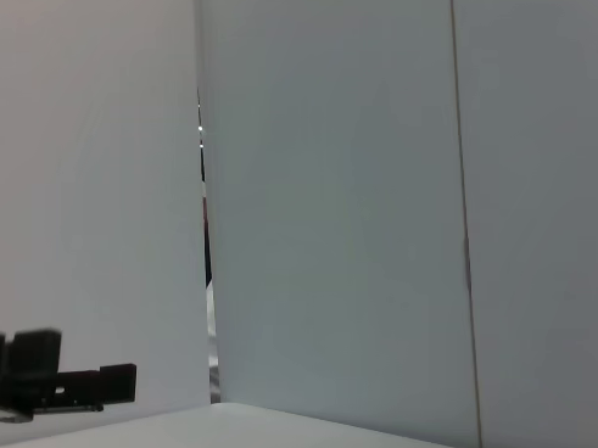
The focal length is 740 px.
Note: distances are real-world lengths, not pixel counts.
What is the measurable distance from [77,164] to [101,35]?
168 millimetres

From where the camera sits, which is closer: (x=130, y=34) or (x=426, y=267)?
(x=426, y=267)

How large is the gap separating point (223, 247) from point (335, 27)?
32.6 cm

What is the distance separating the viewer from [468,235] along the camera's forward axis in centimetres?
71.1

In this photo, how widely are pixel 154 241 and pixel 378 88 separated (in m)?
0.35

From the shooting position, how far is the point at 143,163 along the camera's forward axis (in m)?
0.95

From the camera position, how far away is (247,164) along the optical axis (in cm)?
94.6

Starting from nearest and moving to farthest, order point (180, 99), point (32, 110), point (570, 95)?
point (570, 95) < point (32, 110) < point (180, 99)

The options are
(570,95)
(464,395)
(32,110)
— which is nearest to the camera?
(570,95)

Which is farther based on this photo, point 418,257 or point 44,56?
point 44,56

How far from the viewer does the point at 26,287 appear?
843mm

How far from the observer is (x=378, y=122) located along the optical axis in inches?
31.08

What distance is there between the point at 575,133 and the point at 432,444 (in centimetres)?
31.9

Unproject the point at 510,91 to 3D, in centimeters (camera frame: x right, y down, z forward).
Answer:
(19.0, -11.8, 67.6)

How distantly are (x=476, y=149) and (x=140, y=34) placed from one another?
48.3cm

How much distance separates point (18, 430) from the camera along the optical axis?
0.82m

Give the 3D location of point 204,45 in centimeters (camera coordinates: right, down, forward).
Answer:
(-12.9, -24.3, 100.9)

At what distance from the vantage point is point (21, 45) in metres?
0.86

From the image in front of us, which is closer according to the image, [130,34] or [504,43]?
[504,43]

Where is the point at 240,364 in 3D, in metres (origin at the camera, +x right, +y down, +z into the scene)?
(-0.077, 0.185, 0.963)

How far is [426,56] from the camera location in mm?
743

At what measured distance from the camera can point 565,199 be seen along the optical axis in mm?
639

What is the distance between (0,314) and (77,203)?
0.16m
